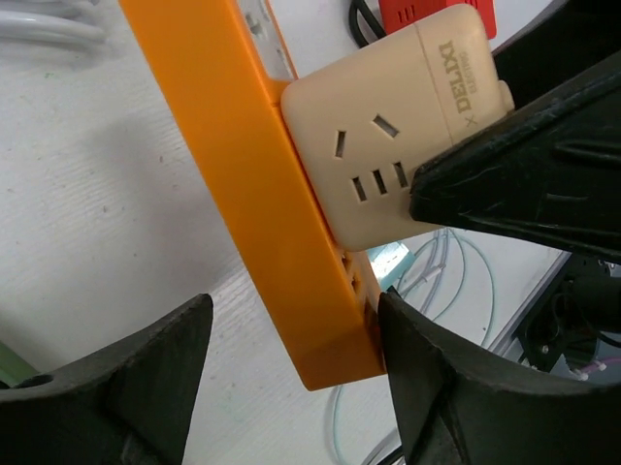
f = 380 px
Is the spot at pixel 171,396 farther from the camera than the spot at pixel 127,117?
No
is the spot at pixel 3,222 more distant from the lens than the spot at pixel 605,98
Yes
Depth reading at the spot at pixel 206,155? Answer in a sentence.
Looking through the camera, the spot at pixel 206,155 is about 11.4 centimeters away.
Where along the depth axis is the spot at pixel 572,263, counting from the camera? Answer in a sentence.
The spot at pixel 572,263 is at a depth of 46.4 centimeters.
Tell me the distance from the camera to the spot at pixel 176,356. Answer in a sentence.
Seen from the camera, the spot at pixel 176,356 lies at a depth of 10.5 centimeters.
